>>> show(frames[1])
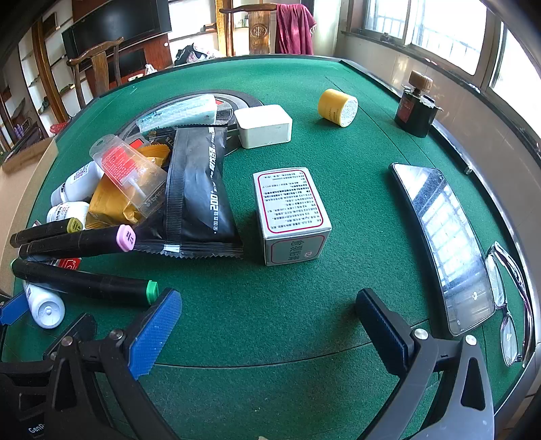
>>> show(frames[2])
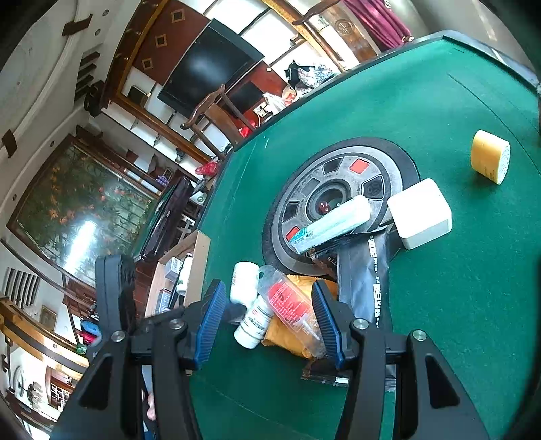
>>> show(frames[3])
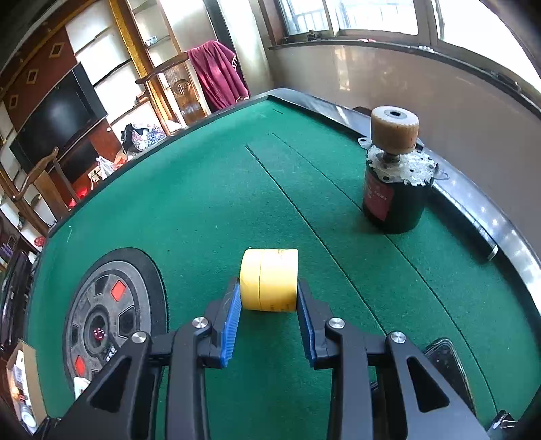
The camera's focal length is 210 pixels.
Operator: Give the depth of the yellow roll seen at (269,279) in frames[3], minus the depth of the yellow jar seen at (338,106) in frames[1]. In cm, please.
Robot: -7.5
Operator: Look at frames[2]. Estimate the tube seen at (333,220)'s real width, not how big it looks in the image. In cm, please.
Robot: 2.1
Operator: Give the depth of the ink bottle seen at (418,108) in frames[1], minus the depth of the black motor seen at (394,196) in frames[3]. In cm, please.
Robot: 6.8
